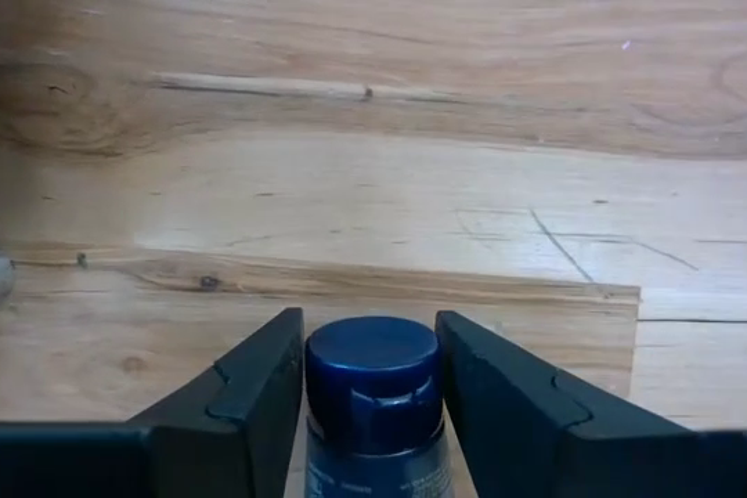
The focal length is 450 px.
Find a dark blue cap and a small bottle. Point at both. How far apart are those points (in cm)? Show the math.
Dark blue cap: pixel (372, 364), depth: about 8.3 cm
Small bottle: pixel (375, 436), depth: about 8.2 cm
Gap across the image: about 1.3 cm
Depth gap = 8.3 - 8.2 = 0.1 cm
Total distance = sqrt(gap across the image^2 + depth gap^2) = sqrt(1.3^2 + 0.1^2) = 1.3 cm
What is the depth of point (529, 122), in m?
0.113
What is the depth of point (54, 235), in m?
0.116
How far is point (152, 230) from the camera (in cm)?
11.6
